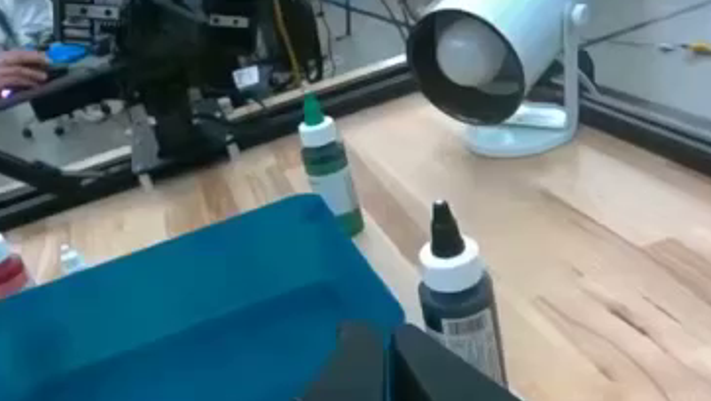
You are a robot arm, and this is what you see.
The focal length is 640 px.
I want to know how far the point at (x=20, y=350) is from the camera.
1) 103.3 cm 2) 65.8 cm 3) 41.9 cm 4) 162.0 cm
3
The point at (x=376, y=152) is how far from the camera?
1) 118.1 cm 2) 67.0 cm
2
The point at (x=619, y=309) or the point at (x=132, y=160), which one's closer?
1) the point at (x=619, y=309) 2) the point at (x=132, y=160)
1
